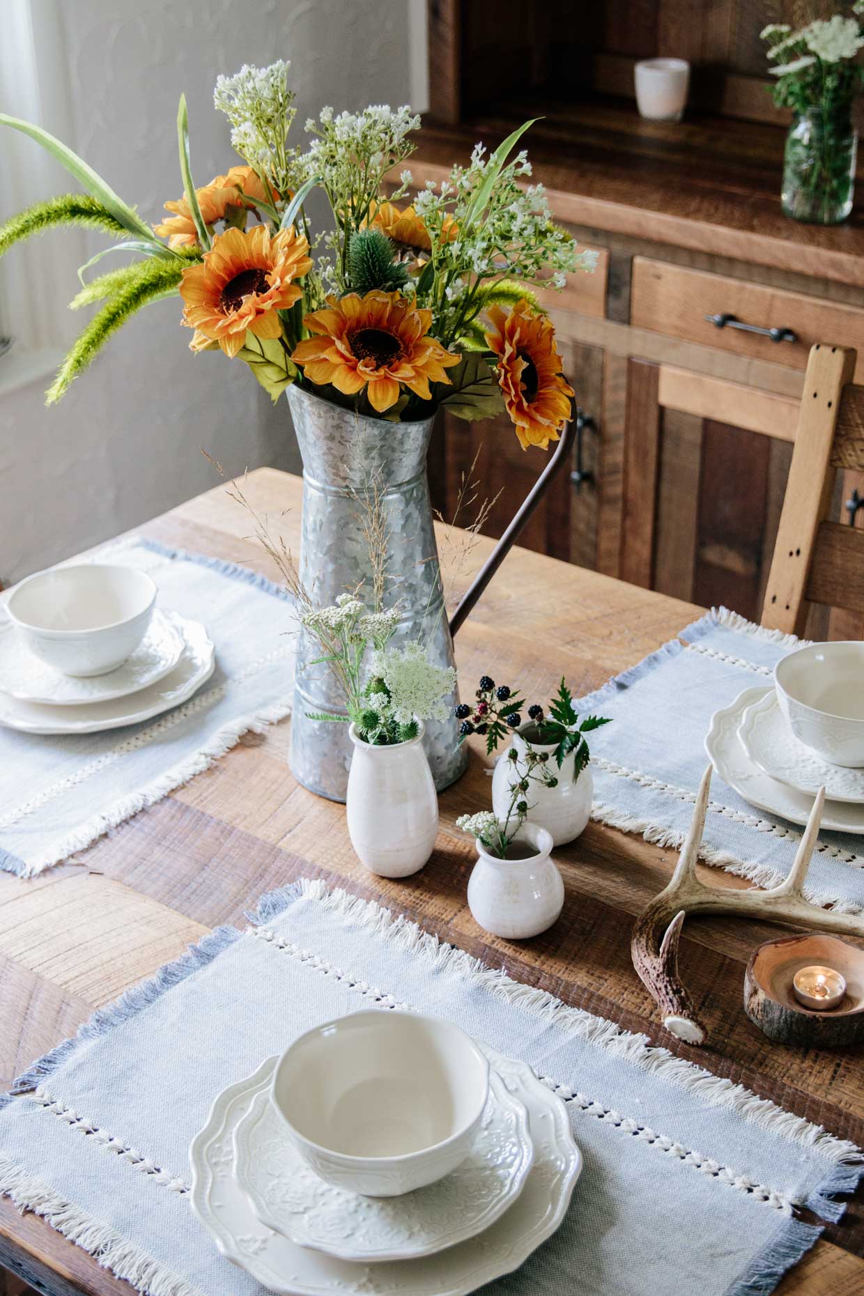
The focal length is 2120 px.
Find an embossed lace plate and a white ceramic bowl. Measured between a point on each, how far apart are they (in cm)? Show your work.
Embossed lace plate: at (382, 1217), depth ≈ 148.2 cm
White ceramic bowl: at (382, 1099), depth ≈ 153.9 cm
Difference in the image plane ≈ 7.0 cm
Depth difference = 153.9 − 148.2 = 5.7 cm
Distance = √(difference in the image plane² + depth difference²) = √(7.0² + 5.7²) = 9.0 cm
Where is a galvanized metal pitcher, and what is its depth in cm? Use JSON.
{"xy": [346, 565], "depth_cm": 182.1}
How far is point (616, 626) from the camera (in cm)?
218.8
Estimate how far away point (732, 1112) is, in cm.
159.3
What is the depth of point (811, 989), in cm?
166.2
